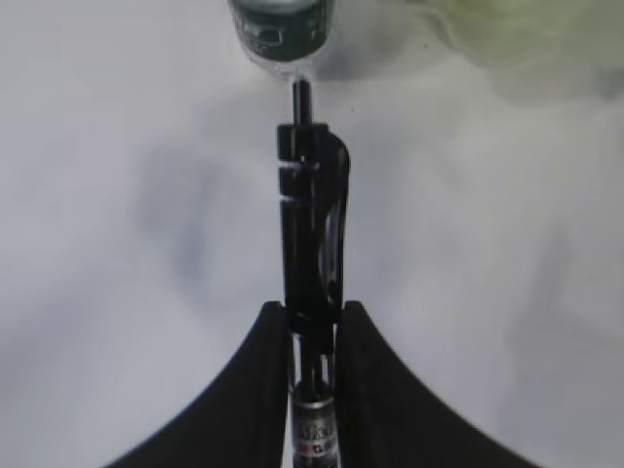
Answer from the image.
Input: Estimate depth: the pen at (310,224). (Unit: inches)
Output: 4 inches
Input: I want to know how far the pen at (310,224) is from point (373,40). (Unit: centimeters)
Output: 25 centimeters
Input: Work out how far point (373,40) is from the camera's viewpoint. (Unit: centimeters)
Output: 32 centimeters
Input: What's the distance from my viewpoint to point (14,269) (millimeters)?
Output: 304 millimeters
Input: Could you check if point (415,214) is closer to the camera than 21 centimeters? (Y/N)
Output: N
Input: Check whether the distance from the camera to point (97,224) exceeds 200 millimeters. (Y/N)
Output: Y
